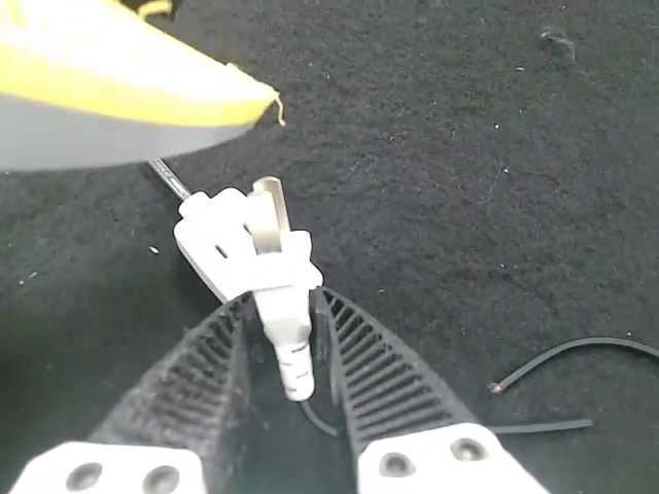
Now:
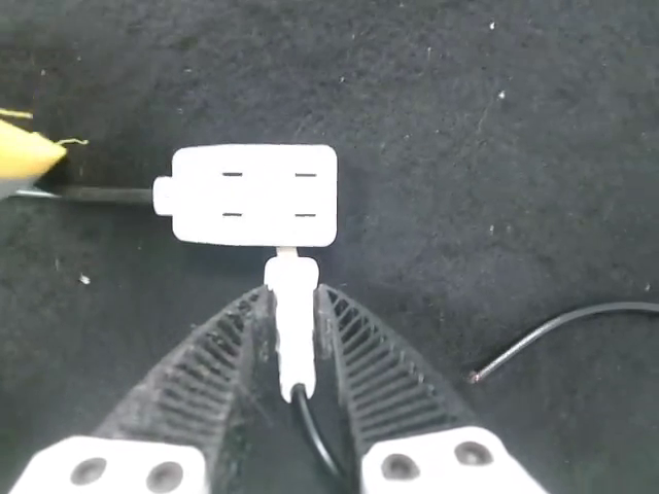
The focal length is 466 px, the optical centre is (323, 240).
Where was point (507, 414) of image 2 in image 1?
[522, 432]
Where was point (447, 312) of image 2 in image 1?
[467, 328]
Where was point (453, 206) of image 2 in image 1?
[471, 242]
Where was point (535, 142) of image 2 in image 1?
[531, 207]
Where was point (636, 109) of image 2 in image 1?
[602, 198]
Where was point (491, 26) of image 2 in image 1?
[496, 126]
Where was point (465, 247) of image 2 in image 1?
[482, 276]
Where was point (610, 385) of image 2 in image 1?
[608, 416]
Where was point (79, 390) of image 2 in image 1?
[121, 352]
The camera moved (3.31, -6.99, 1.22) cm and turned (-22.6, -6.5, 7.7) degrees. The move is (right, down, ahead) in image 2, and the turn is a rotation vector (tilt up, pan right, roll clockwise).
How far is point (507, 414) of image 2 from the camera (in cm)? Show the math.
Same point in image 1: (522, 432)
Lens distortion: small
Without the rotation = (522, 432) rotated by (22.6, 6.5, -7.7) degrees = (584, 213)
Shift in y = 213 - 414 = -201 px
Pixels from centre = 213 - 240 = -27 px
Depth = (focal length × move down - pixels from centre × move ahead) / shift = (466 × (-6.99) - (-27) × 1.22) / (-201) = (-3257.34 - (-32.94)) / (-201) = -3224.4 / (-201) = 16.0 cm
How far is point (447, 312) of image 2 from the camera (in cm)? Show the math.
Same point in image 1: (467, 328)
Lens distortion: small
Without the rotation = (467, 328) rotated by (22.6, 6.5, -7.7) degrees = (528, 117)
Shift in y = 117 - 312 = -195 px
Pixels from centre = 117 - 240 = -123 px
Depth = (focal length × move down - pixels from centre × move ahead) / shift = (466 × (-6.99) - (-123) × 1.22) / (-195) = (-3257.34 - (-150.06)) / (-195) = -3107.28 / (-195) = 15.9 cm
